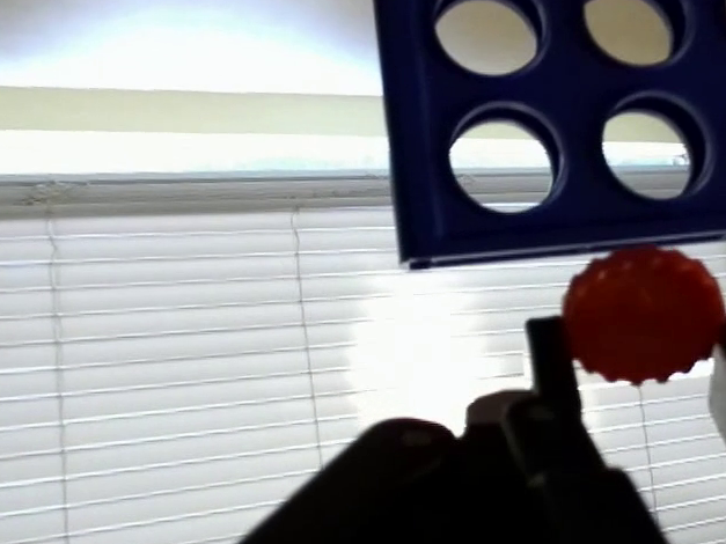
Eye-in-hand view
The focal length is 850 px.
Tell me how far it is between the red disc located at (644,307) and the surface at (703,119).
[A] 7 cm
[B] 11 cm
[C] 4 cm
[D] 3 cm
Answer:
A
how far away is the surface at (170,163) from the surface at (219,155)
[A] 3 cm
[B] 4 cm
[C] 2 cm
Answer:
B
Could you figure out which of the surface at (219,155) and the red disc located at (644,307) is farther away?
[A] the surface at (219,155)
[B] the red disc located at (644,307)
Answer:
A
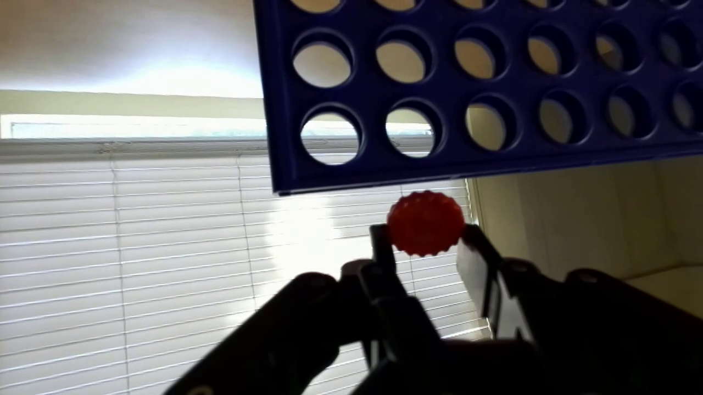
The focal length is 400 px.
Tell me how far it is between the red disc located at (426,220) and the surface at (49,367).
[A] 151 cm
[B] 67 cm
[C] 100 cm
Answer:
B
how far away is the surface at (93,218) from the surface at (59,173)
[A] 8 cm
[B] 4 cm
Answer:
A
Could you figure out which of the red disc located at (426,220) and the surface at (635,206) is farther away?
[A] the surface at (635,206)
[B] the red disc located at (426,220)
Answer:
A
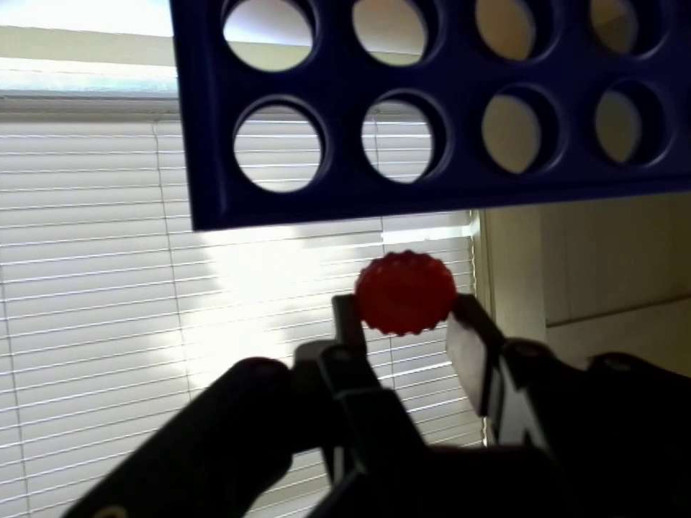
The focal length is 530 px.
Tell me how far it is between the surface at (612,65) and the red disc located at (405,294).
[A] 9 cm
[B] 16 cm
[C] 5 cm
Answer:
A
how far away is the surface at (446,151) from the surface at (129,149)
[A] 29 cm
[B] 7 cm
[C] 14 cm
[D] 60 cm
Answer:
D
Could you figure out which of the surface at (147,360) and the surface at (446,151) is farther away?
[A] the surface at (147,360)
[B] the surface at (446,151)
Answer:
A
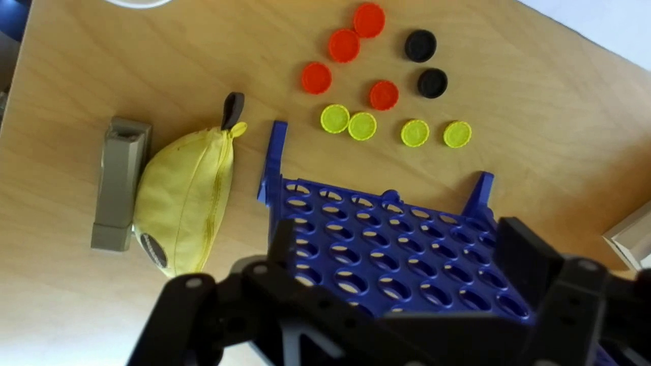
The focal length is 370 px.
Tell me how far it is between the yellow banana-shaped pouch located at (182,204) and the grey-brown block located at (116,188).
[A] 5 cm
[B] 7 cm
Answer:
B
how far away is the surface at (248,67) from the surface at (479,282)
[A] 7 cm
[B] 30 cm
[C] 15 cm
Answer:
B
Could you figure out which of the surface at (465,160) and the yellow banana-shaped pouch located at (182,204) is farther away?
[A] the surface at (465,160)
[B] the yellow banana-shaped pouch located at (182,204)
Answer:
A
